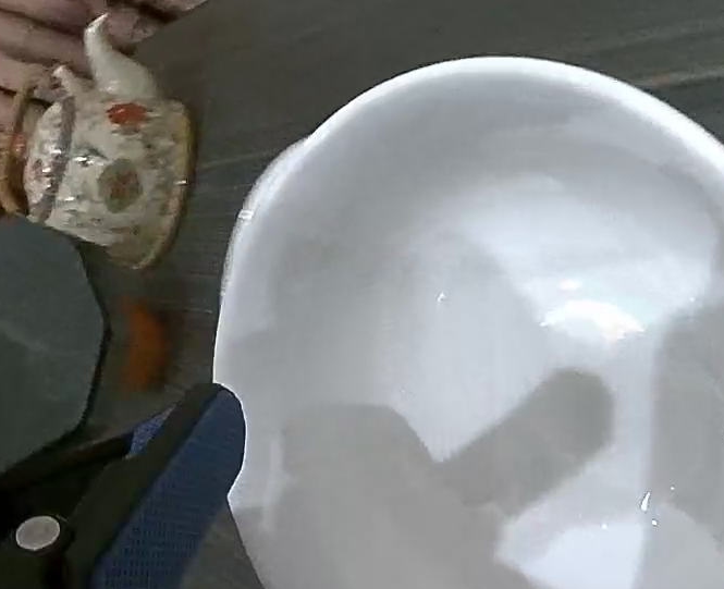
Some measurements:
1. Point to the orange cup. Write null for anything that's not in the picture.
null
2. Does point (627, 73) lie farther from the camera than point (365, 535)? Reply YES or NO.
YES.
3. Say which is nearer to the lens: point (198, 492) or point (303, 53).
Point (198, 492).
